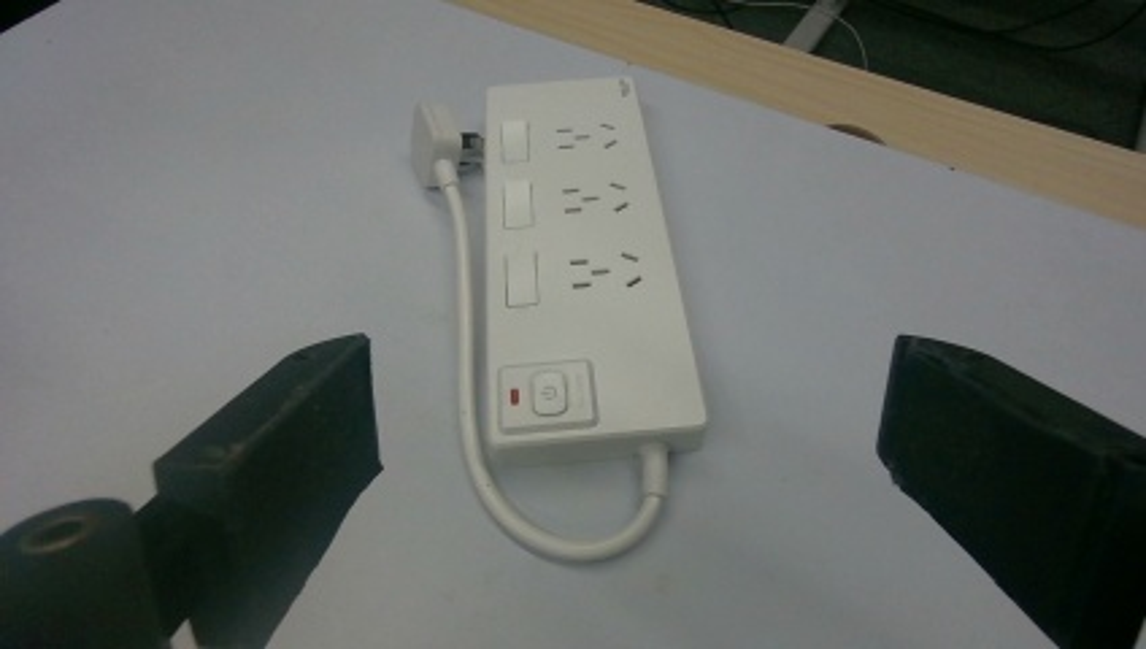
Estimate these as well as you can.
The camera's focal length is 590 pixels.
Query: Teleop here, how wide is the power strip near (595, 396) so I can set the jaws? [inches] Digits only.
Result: 3.2
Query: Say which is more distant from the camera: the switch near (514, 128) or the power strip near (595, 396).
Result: switch
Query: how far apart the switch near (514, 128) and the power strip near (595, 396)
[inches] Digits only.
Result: 6.3
